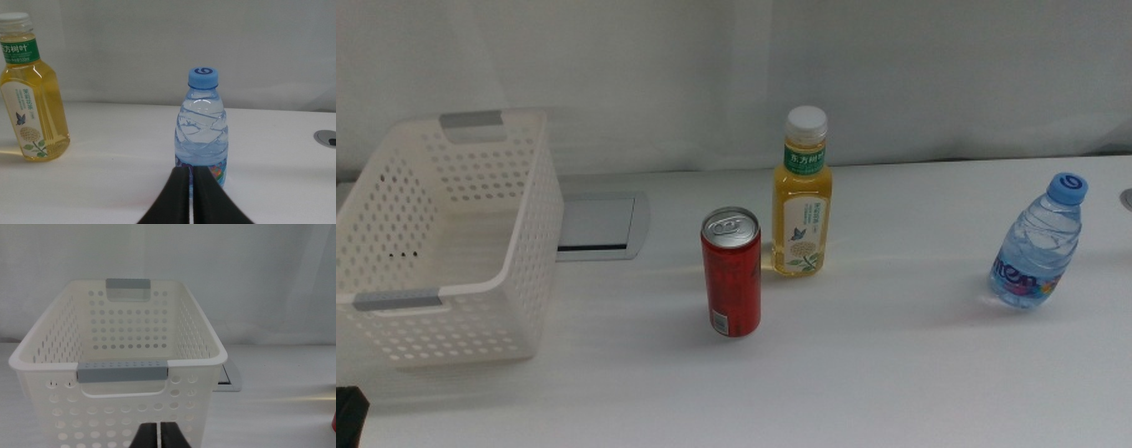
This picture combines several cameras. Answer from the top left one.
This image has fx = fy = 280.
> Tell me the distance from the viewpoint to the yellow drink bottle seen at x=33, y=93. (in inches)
around 14.4 in
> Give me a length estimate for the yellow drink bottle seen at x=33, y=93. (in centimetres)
around 20.7 cm
